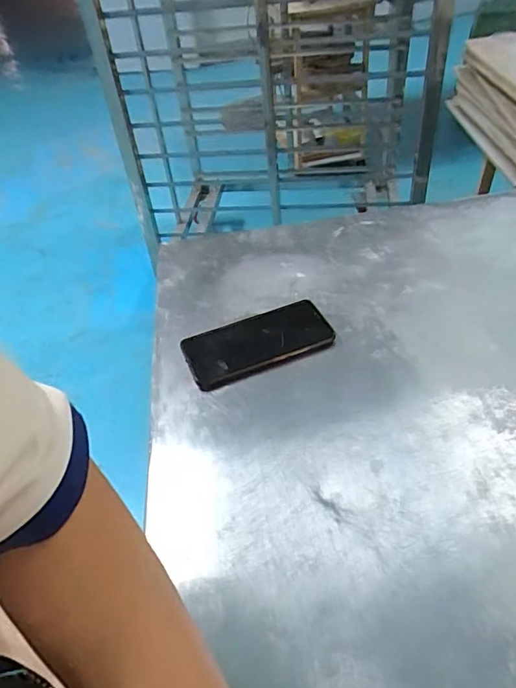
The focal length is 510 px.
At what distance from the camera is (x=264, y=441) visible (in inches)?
18.55

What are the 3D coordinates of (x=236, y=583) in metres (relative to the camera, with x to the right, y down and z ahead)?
(-0.016, 0.178, 0.377)

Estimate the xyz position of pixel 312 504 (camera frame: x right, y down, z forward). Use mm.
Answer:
(45, 133, 418)

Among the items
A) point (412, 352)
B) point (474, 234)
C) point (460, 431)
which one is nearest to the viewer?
point (460, 431)

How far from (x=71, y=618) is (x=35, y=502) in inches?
2.36

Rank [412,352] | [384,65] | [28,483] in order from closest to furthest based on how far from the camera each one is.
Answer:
[28,483], [412,352], [384,65]

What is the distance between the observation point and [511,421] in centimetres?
46.3

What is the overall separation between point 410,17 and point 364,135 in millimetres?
560

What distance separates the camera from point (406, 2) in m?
1.56

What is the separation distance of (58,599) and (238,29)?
1.81m

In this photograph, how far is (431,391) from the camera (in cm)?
49.3

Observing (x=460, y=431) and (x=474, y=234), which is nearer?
(x=460, y=431)

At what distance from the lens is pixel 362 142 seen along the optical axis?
7.131 ft

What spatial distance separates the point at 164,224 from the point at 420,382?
134.2 cm

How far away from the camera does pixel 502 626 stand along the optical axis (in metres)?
0.34

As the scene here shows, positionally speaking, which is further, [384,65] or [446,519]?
[384,65]

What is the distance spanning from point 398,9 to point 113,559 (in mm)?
1935

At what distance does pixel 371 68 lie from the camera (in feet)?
6.34

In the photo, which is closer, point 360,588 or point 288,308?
point 360,588

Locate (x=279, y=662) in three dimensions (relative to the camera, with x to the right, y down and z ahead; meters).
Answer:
(0.014, 0.212, 0.338)

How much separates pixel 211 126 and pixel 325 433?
171.9 centimetres

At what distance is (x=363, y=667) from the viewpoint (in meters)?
0.33

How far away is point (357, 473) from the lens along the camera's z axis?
17.18 inches
